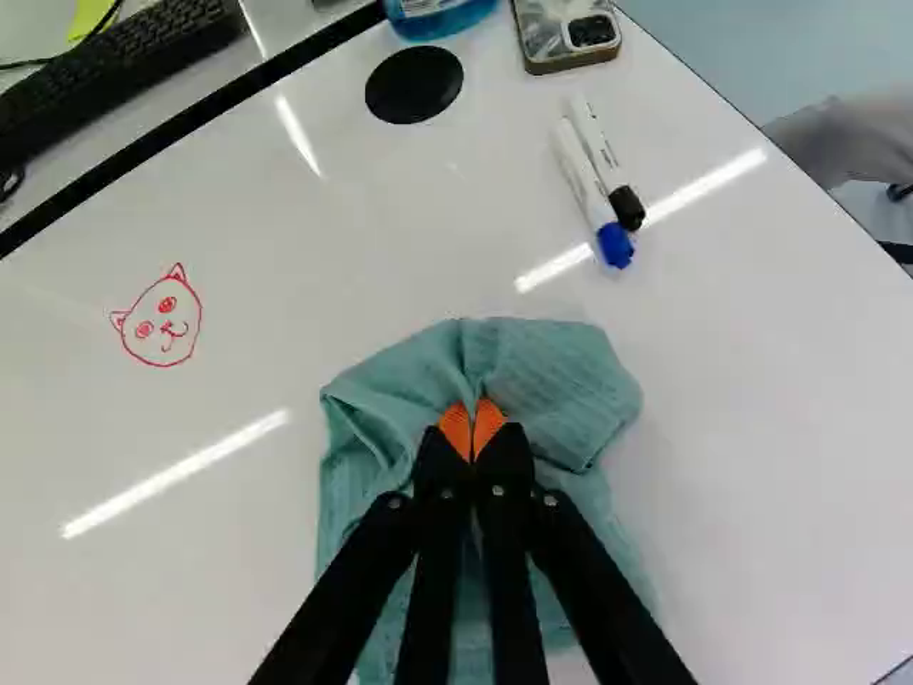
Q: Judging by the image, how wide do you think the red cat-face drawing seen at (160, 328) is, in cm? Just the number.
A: 7.1
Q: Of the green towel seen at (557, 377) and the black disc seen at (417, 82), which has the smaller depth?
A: green towel
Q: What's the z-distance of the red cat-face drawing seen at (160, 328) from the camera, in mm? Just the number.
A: 274
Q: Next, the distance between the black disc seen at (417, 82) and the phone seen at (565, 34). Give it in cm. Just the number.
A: 13.1
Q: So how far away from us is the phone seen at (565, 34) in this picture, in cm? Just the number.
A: 27.8
